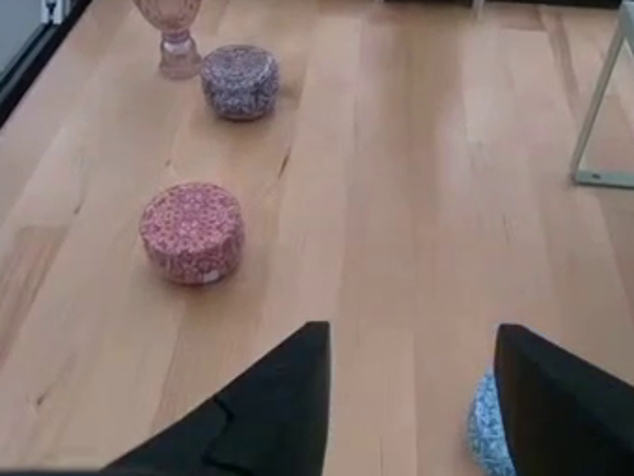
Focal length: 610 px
how far till the fingertips are even with the mauve patterned holder at <192, 228>
No need to be exact. Answer: 25 cm
For alignment with the mauve patterned holder at <192, 228>, what lateral step should the arm take? No need to be exact. Answer: left 11 cm
